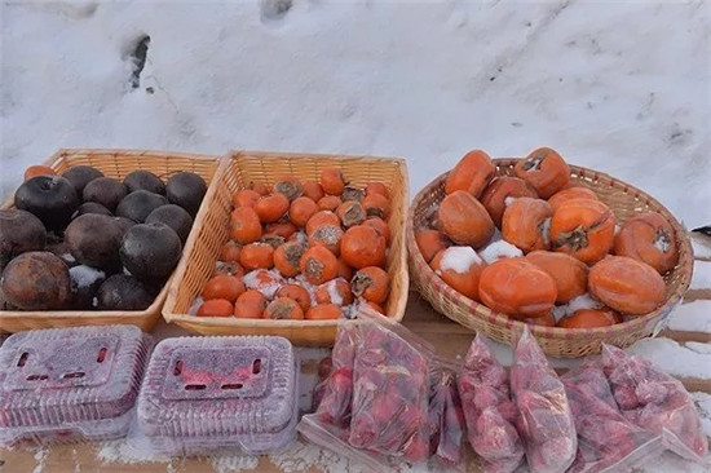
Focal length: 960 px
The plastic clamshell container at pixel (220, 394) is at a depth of 922 mm.
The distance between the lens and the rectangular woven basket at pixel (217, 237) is 1191 mm.
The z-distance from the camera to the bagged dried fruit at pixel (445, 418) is 950 mm.
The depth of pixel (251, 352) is 967 mm.
